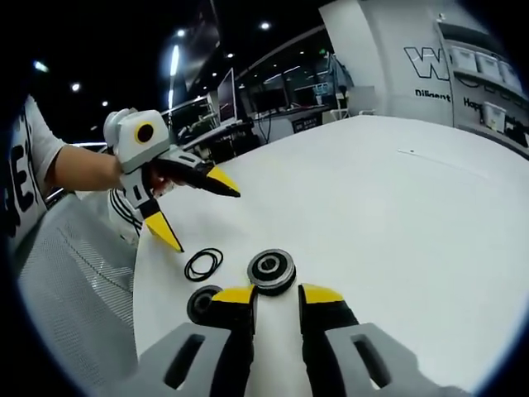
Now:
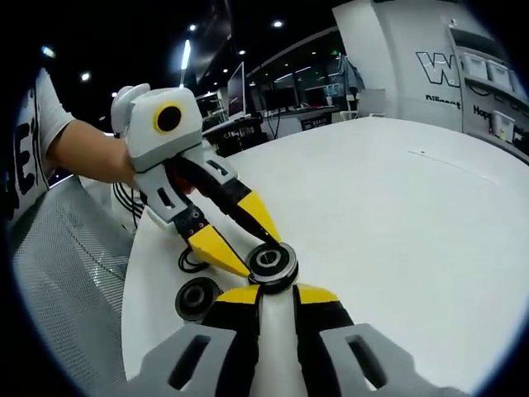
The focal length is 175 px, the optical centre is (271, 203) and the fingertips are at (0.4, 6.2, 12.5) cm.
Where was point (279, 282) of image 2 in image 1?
[279, 286]
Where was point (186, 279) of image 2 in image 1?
[194, 288]
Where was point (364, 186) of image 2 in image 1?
[356, 189]
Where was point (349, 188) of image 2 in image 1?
[340, 192]
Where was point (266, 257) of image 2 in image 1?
[266, 264]
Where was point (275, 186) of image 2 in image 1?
[269, 192]
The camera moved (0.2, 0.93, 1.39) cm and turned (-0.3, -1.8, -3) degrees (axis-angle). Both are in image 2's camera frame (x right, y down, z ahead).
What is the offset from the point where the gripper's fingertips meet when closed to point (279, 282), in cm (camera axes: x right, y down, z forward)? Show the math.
Same point in image 1: (279, 286)
Lens distortion: small
With the camera's turn undone = (279, 286) rotated by (0.3, 1.8, 3) degrees = (280, 285)
Parallax in y = 285 - 282 = 3 px, too small to triangulate
Estimated depth ≈ 11.6 cm
Right of the camera ≈ 0.6 cm
Down from the camera ≈ 5.7 cm
Offset = (right, down, depth) - fingertips = (0.6, 5.7, 11.6) - (0.4, 6.2, 12.5) = (0.2, -0.5, -0.9) cm
Between the fingers? yes
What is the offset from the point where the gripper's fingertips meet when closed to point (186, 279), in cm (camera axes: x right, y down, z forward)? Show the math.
Same point in image 1: (194, 288)
Lens distortion: large, but it mostly cancels out here
With the camera's turn undone = (194, 288) rotated by (0.3, 1.8, 3) degrees = (196, 282)
Parallax in x = 196 - 186 = 10 px
Pixels from centre = 196 - 271 = -75 px
Depth = (focal length · move right - pixels from centre · move ahead) / parallax = (175 · 0.2 - (-75) · 1.39) / 10 = (35 - (-104.25)) / 10 = 139.25 / 10 = 13.9 cm
Right of the camera ≈ -8.0 cm
Down from the camera ≈ 7.2 cm
Offset = (right, down, depth) - fingertips = (-8.0, 7.2, 13.9) - (0.4, 6.2, 12.5) = (-8.4, 1.0, 1.4) cm
Between the fingers? no
